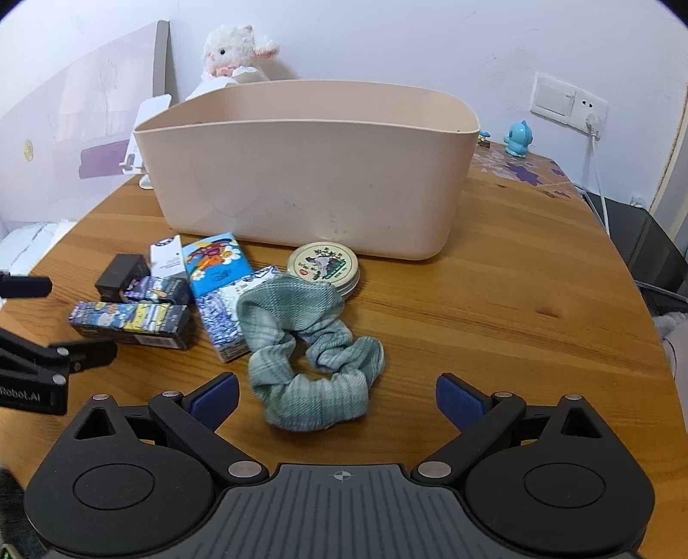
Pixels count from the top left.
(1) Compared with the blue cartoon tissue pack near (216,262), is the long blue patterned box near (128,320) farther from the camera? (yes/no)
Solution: No.
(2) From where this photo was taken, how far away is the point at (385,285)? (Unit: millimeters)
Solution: 247 mm.
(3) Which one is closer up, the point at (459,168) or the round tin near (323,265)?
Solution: The point at (459,168).
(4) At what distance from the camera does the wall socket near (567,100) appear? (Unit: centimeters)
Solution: 41.5 cm.
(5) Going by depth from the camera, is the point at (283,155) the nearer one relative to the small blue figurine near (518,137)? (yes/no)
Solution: Yes.
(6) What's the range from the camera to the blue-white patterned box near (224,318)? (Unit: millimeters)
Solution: 193 mm.
